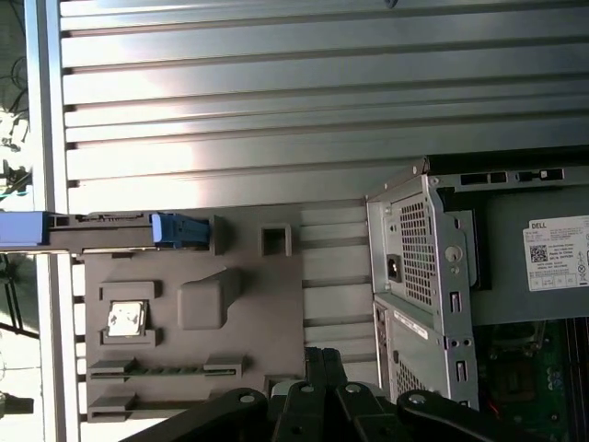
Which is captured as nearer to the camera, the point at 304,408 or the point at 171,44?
the point at 304,408

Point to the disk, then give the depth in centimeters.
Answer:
[179, 229], 24.3 centimeters

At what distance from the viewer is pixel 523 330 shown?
34.5 centimetres

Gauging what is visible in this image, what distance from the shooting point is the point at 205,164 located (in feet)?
1.237

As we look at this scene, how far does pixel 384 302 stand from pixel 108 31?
1.297 feet

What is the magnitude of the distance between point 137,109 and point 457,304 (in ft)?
1.155

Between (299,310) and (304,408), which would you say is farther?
(299,310)

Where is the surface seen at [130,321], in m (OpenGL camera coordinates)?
(-0.160, -0.094, -0.353)

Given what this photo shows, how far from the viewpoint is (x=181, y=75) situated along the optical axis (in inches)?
14.96

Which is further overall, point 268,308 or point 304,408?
point 268,308

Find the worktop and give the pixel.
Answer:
[276, 91]

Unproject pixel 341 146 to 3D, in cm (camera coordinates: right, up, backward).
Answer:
(4.9, 8.2, -37.9)

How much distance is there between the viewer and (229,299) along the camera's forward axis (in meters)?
0.321

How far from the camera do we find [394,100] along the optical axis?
0.382 metres

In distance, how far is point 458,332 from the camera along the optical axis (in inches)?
7.89

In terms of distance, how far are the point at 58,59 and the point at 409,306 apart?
426 millimetres

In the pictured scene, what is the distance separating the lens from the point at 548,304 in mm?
217

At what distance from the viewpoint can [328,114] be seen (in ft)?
1.248

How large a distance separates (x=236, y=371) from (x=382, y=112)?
29.7 centimetres

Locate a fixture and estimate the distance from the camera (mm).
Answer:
(267,305), 367 mm
